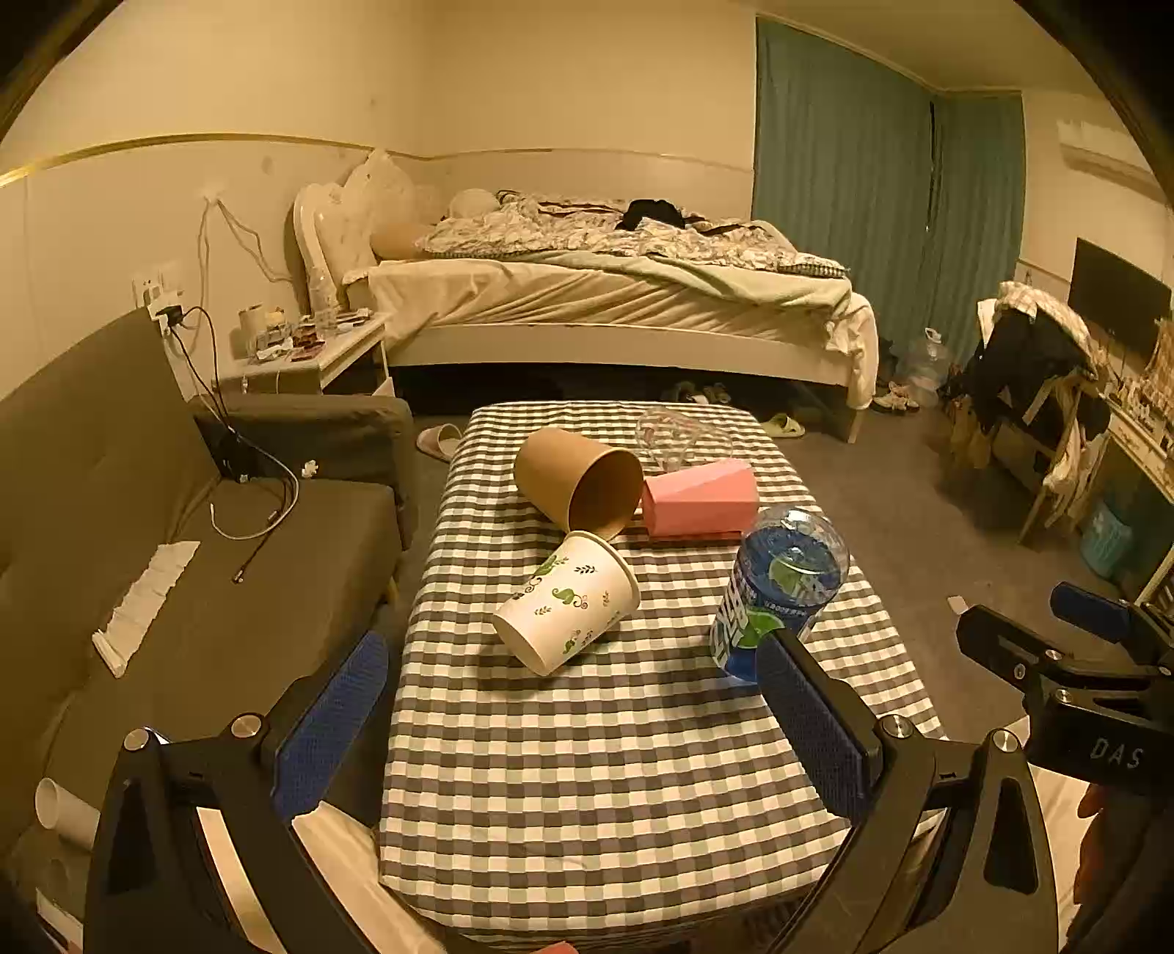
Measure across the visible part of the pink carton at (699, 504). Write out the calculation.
Real size ≈ 5.9 cm
Edge pixels: (696, 467), (703, 535)
Apparent size = √((703 − 696)² + (535 − 467)²) = 68 px
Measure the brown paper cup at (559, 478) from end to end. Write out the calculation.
Real size ≈ 11.3 cm
Edge pixels: (514, 463), (636, 504)
Apparent size = √((636 − 514)² + (504 − 463)²) = 129 px
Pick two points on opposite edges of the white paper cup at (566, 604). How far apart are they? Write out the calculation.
Real size ≈ 5.7 cm
Edge pixels: (534, 572), (598, 636)
Apparent size = √((598 − 534)² + (636 − 572)²) = 91 px
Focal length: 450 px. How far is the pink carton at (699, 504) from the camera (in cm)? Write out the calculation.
Distance = focal length × real size / apparent size = 450 × 5.9 / 68 = 39.0 cm
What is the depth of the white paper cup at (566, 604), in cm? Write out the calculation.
Distance = focal length × real size / apparent size = 450 × 5.7 / 91 = 28.2 cm
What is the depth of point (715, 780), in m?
0.22
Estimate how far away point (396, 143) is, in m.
1.71
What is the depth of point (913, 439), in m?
1.68
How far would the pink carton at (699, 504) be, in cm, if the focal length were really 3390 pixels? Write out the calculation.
Distance = focal length × real size / apparent size = 3390 × 5.9 / 68 = 294.1 cm
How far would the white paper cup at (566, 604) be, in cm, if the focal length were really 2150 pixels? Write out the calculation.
Distance = focal length × real size / apparent size = 2150 × 5.7 / 91 = 134.7 cm
